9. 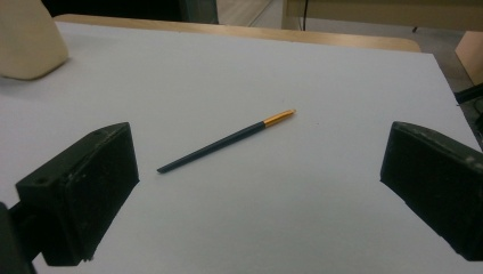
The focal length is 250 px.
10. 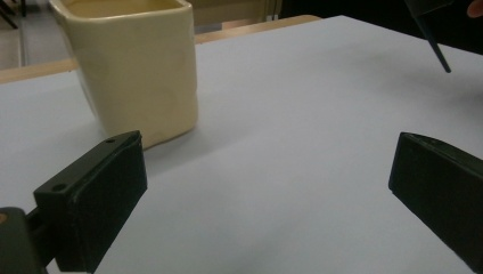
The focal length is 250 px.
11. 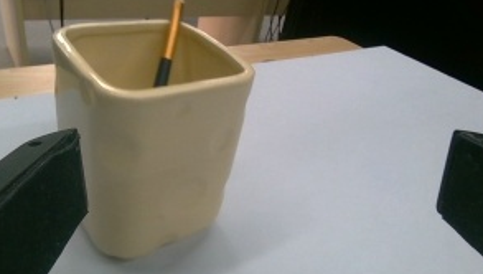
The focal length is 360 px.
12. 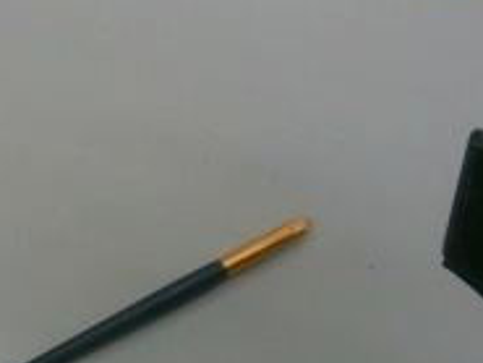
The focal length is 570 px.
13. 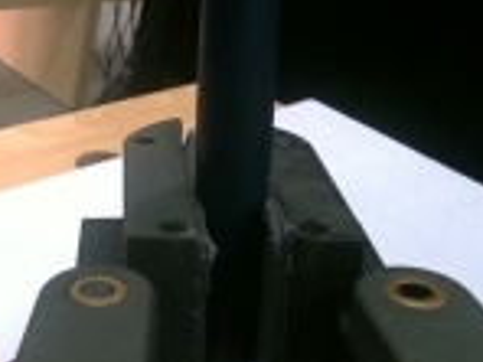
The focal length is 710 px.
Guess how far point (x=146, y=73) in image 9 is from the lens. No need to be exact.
about 34 cm

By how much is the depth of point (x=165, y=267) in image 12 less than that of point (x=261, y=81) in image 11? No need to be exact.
23 cm

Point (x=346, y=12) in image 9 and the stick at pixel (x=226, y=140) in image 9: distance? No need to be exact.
about 148 cm

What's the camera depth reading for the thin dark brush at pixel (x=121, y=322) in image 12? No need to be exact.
about 19 cm

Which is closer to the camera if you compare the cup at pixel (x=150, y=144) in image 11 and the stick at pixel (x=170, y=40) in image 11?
the cup

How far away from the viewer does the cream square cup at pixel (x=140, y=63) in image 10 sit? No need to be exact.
about 17 cm

